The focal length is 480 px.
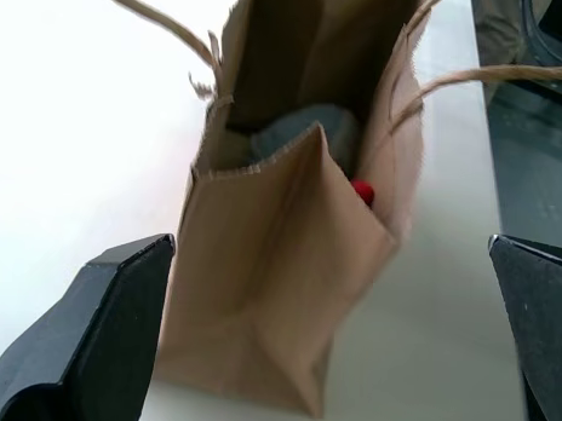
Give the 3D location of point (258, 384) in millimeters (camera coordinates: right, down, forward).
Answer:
(-11, 83, 225)

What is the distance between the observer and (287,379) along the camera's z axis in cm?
22.3

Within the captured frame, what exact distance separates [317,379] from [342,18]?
0.602 feet

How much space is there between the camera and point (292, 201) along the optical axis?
0.179 metres

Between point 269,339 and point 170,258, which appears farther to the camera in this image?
point 269,339

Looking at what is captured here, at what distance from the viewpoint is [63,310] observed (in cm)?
6.9

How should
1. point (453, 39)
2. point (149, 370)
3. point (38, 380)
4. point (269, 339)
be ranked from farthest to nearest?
point (453, 39) → point (269, 339) → point (149, 370) → point (38, 380)

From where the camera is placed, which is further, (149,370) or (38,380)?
(149,370)

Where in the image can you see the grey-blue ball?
(322,119)

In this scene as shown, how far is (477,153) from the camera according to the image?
378 millimetres

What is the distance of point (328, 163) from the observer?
0.160 metres

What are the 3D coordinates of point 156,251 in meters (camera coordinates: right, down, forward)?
(-0.024, 0.008, 0.093)

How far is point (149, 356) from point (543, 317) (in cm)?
7.0

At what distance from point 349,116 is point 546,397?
20.7 centimetres

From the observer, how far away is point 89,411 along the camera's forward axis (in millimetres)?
63

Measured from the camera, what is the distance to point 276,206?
7.00 inches

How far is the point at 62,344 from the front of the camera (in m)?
0.063
